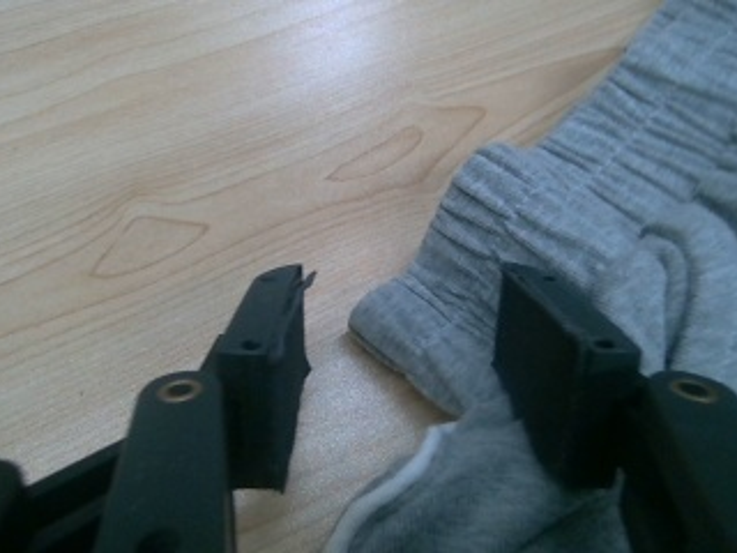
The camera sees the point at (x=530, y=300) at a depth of 8.6 cm.
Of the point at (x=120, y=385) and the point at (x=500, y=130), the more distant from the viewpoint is the point at (x=500, y=130).
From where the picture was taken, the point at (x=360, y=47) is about 17.6 cm away.
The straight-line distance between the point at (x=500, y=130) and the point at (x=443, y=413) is 10.4 cm.
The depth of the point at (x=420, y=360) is 10.2 cm.
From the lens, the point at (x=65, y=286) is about 12.1 cm away.
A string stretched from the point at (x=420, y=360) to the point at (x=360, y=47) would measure 12.4 cm.
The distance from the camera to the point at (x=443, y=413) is 10.1 cm.
